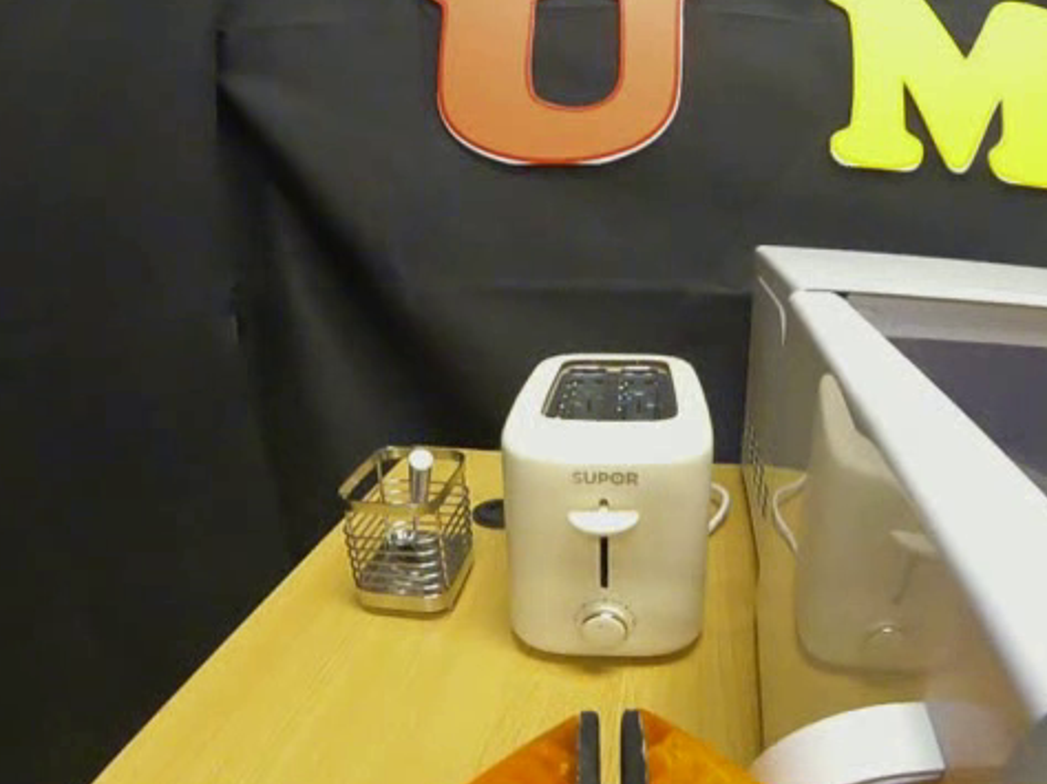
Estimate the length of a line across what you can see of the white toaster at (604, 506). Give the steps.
Physical size ≈ 12.6 cm
Edge pixels: (502, 506), (723, 506)
Apparent size = 723 - 502 = 221 px
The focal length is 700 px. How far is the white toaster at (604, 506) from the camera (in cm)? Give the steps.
Depth = focal length · physical size / apparent size = 700 · 12.6 / 221 = 39.9 cm
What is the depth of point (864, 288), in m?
0.40
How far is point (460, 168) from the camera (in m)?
0.72
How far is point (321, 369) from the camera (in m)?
0.78
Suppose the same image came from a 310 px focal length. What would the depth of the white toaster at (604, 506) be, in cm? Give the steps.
Depth = focal length · physical size / apparent size = 310 · 12.6 / 221 = 17.7 cm
